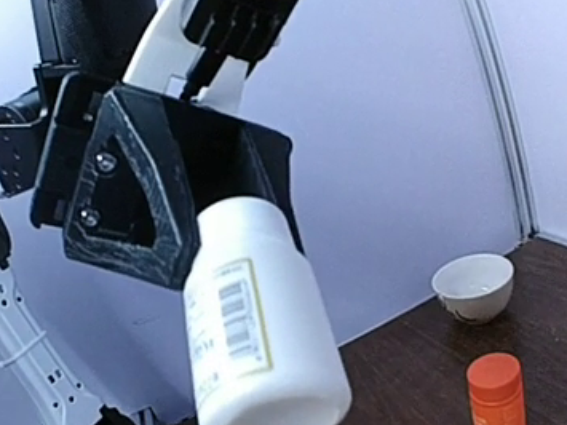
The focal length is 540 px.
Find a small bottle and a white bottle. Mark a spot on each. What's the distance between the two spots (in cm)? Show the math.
Small bottle: pixel (495, 392), depth ≈ 42.8 cm
White bottle: pixel (269, 369), depth ≈ 10.2 cm
Offset in the image plane ≈ 26.2 cm
Depth offset = 42.8 − 10.2 = 32.6 cm
Distance = √(offset in the image plane² + depth offset²) = √(26.2² + 32.6²) = 41.8 cm
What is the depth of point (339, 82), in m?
0.761
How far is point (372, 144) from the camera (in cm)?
79.2
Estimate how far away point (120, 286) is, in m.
0.742
